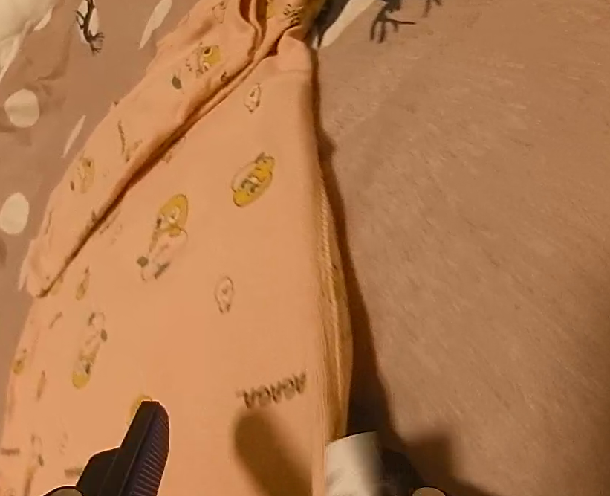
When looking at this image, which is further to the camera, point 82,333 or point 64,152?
point 64,152

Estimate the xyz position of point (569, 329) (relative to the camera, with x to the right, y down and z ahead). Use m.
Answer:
(0.052, 0.014, 0.078)

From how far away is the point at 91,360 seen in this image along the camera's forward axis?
0.226 m

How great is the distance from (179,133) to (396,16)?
0.495ft

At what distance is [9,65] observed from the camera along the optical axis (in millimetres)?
644

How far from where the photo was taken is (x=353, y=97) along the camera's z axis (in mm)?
151

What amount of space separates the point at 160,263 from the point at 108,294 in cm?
5.5

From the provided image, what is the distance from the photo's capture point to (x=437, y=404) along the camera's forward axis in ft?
0.305

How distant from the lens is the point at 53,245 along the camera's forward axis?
14.60 inches

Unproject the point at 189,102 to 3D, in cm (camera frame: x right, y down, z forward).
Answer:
(-6.2, -8.2, 24.1)

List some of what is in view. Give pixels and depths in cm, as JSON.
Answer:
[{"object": "white label", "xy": [354, 488], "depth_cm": 7.9}]

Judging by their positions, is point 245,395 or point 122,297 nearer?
point 245,395

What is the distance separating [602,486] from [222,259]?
0.143 meters

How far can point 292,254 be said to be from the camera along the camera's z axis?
0.138m

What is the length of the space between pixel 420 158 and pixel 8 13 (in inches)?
33.46

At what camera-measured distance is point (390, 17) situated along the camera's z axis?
6.06 inches

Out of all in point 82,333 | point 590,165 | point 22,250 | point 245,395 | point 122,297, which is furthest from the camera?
point 22,250

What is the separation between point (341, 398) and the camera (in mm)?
103
